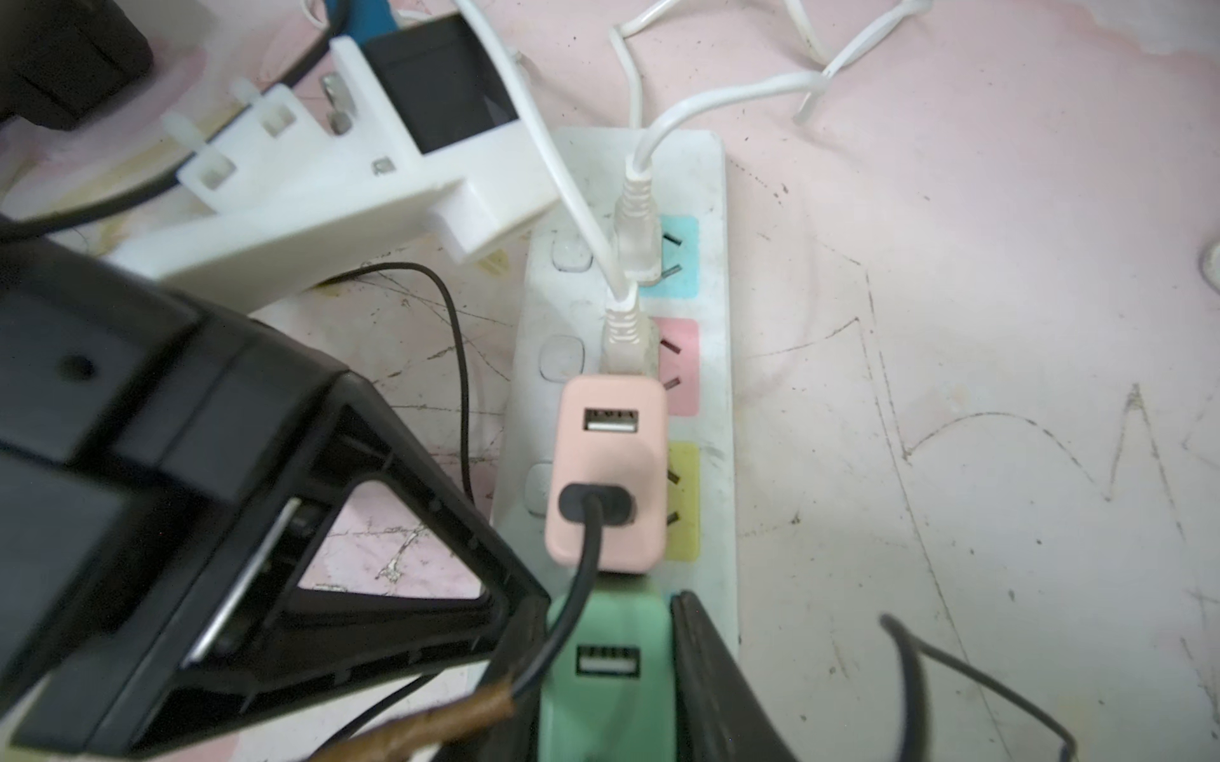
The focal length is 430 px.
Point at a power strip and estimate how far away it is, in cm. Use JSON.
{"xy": [684, 303], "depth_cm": 15.8}
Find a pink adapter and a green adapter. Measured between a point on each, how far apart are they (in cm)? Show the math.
Pink adapter: at (612, 437), depth ≈ 9.9 cm
Green adapter: at (607, 689), depth ≈ 7.9 cm
Offset in the image plane ≈ 4.1 cm
Depth offset = 9.9 − 7.9 = 2.0 cm
Straight-line distance = √(offset in the image plane² + depth offset²) = √(4.1² + 2.0²) = 4.6 cm
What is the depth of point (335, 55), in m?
0.092
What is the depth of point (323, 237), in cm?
8.3
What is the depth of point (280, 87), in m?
0.095
